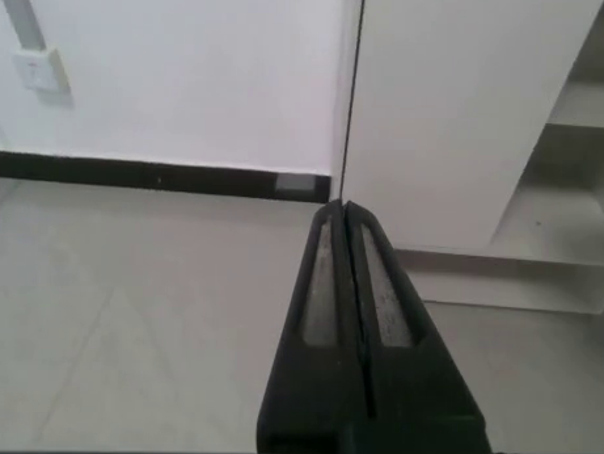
[request] How much is the distance from point x=443, y=235 to point x=105, y=324 in centimetres? Return JSON.
[reply] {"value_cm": 63.7}
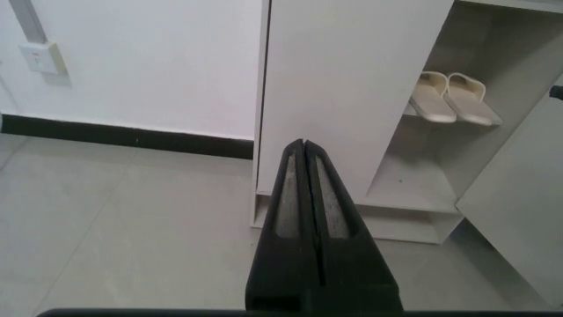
[request] How much is the distance from point x=289, y=53 to point x=142, y=195 in centimetres? Return JSON.
[reply] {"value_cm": 61.6}
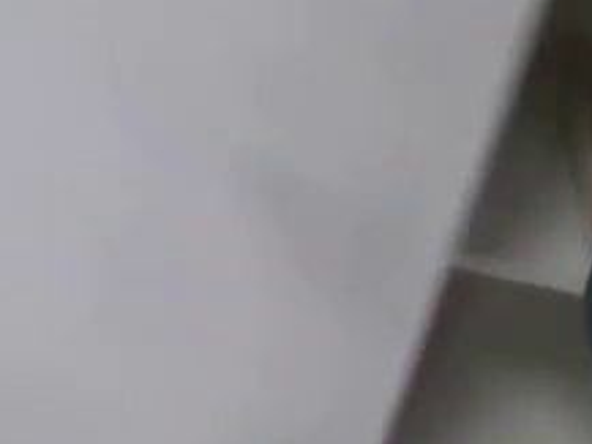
[request] How much is the distance from point x=154, y=55 to point x=421, y=431 in centimetres? Return JSON.
[reply] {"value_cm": 38.0}
